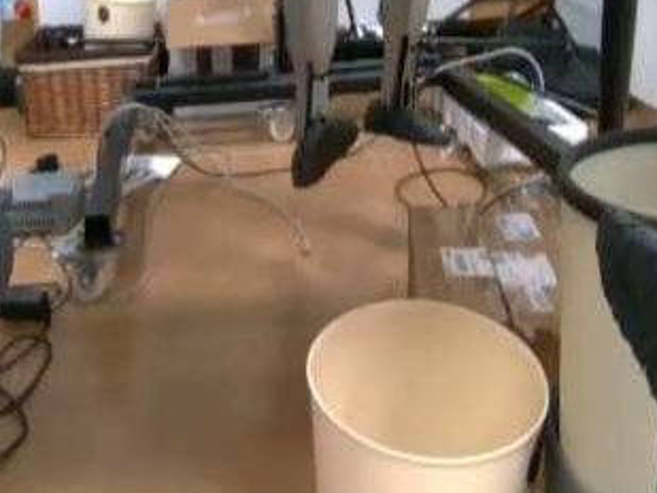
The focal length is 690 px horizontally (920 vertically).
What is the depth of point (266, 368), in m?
1.152
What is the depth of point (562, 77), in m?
2.009
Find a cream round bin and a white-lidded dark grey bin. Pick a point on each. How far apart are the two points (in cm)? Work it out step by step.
Cream round bin: pixel (428, 479), depth ≈ 56.8 cm
White-lidded dark grey bin: pixel (621, 404), depth ≈ 49.4 cm
Offset in the image plane ≈ 13.4 cm
Depth offset = 56.8 - 49.4 = 7.4 cm
Total distance = sqrt(offset in the image plane^2 + depth offset^2) = sqrt(13.4^2 + 7.4^2) = 15.3 cm
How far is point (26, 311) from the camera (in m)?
1.316
